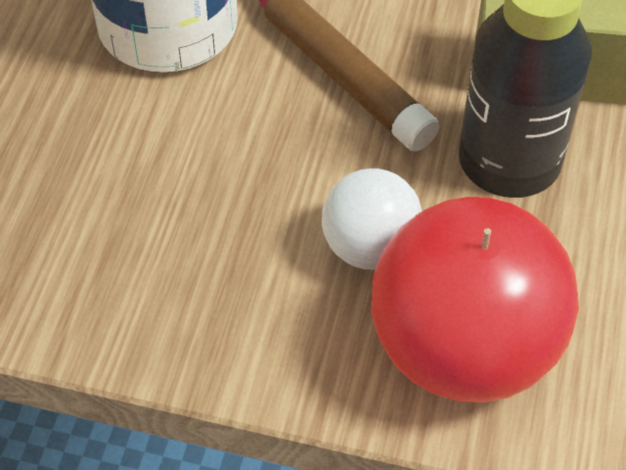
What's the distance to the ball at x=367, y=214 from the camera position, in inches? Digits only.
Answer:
21
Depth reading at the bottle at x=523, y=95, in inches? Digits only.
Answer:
21
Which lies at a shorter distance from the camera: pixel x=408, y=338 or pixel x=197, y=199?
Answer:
pixel x=408, y=338
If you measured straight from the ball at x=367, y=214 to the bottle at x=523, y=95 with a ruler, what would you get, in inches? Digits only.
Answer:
3
